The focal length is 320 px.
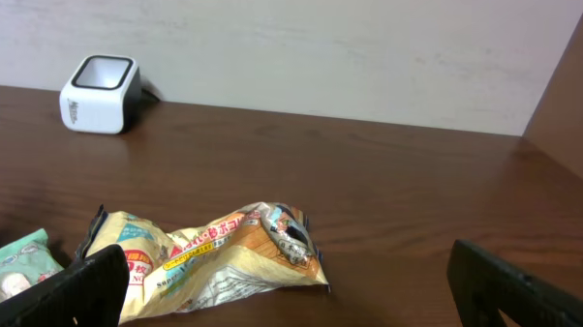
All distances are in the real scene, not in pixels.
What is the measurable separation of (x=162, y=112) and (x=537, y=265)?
575 millimetres

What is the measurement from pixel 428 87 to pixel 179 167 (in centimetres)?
48.2

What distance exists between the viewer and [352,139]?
55.9 centimetres

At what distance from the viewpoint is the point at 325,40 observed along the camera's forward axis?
21.80 inches

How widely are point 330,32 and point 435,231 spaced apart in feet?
1.210

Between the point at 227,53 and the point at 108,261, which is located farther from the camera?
the point at 227,53

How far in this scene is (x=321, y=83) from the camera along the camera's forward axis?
594 mm

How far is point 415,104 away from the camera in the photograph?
2.055ft

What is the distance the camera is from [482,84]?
2.008 ft

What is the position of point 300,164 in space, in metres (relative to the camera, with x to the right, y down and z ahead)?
(0.013, 0.002, 0.463)

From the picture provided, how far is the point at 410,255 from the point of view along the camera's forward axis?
1.102 feet

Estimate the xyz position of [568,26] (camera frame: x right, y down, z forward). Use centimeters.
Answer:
(49.4, -24.4, 56.6)

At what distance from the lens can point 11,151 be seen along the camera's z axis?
397 mm

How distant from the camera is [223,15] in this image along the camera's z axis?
52.3 cm

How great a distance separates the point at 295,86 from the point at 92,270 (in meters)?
0.549

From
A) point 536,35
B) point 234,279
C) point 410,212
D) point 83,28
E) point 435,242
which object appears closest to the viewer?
point 234,279

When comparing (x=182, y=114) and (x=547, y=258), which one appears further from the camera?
(x=182, y=114)

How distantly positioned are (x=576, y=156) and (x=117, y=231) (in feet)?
2.357

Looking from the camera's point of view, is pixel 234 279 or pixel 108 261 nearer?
pixel 108 261

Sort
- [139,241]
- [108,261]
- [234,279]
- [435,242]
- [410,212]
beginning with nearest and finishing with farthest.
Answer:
[108,261] < [139,241] < [234,279] < [435,242] < [410,212]

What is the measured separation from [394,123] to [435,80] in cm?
10.9

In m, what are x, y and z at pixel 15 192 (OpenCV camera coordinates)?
(-0.306, 0.032, 0.336)

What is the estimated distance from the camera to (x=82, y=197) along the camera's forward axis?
0.343m
